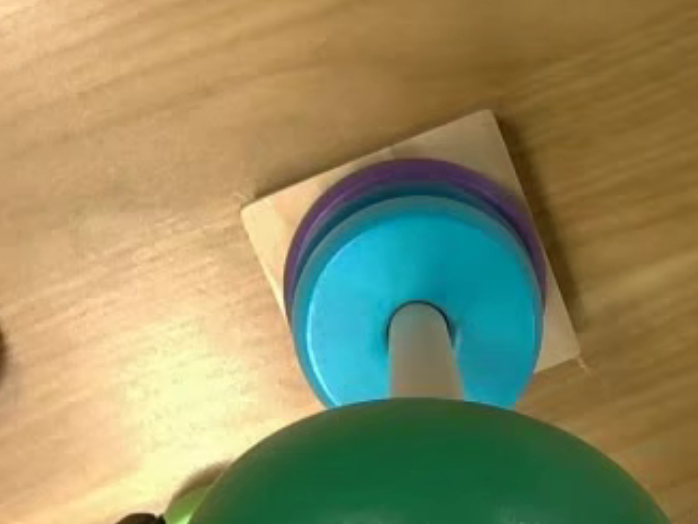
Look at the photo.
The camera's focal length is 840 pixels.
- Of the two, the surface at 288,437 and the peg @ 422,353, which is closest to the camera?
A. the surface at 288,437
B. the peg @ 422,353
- A
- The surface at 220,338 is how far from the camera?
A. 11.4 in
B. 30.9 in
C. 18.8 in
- A
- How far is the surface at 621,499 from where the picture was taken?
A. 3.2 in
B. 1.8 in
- A
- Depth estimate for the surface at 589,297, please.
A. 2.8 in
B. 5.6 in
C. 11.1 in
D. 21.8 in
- C
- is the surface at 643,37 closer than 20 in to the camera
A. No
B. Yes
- B
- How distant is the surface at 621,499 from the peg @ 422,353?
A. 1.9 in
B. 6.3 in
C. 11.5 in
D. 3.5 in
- D
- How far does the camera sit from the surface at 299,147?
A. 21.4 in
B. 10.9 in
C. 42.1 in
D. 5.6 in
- B
